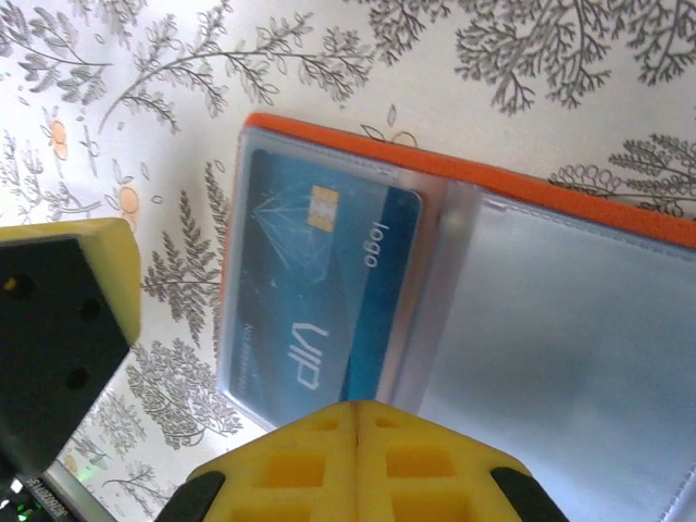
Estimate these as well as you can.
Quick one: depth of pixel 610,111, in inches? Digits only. 3
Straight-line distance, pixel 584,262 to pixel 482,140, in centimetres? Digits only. 4
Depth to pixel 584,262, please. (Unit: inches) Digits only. 4
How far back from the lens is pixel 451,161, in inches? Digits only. 4
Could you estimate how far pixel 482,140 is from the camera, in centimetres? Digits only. 10
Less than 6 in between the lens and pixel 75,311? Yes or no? yes
